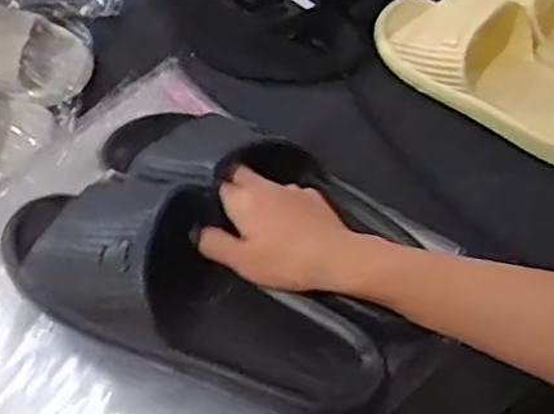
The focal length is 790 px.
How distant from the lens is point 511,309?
0.499m

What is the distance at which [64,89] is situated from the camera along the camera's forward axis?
692 mm

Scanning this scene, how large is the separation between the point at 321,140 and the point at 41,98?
246 mm

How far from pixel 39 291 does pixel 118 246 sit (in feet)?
0.214

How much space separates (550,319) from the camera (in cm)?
49.3

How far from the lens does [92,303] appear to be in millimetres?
492

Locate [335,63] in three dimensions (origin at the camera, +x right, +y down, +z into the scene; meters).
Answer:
(0.055, -0.135, 0.744)

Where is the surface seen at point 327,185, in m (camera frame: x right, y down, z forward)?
(0.038, -0.016, 0.592)

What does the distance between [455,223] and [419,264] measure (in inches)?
6.84

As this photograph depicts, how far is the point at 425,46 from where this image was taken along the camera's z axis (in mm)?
722

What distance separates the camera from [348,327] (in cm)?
51.1

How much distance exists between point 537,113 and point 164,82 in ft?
1.085

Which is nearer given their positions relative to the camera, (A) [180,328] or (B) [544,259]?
(A) [180,328]

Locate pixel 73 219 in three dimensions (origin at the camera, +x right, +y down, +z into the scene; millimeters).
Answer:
(-138, 9, 539)

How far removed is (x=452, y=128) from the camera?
2.318 ft

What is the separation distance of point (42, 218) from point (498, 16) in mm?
428

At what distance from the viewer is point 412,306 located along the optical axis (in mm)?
506

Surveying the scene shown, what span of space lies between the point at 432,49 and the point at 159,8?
0.272 metres

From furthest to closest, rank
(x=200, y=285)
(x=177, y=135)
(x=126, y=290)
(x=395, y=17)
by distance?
(x=395, y=17), (x=177, y=135), (x=200, y=285), (x=126, y=290)

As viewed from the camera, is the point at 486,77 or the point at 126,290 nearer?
the point at 126,290

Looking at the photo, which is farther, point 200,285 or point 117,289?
point 200,285

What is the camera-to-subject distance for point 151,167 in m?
0.568

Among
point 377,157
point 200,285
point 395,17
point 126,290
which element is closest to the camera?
point 126,290
